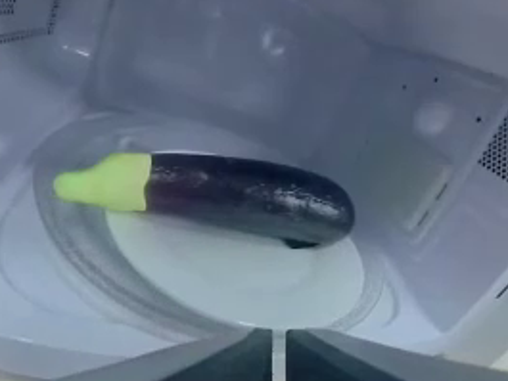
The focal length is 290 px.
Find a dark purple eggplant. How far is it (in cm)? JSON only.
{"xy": [238, 194], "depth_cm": 16.6}
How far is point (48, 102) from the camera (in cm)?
18.4
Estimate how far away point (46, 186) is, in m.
0.14
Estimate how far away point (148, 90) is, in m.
0.28
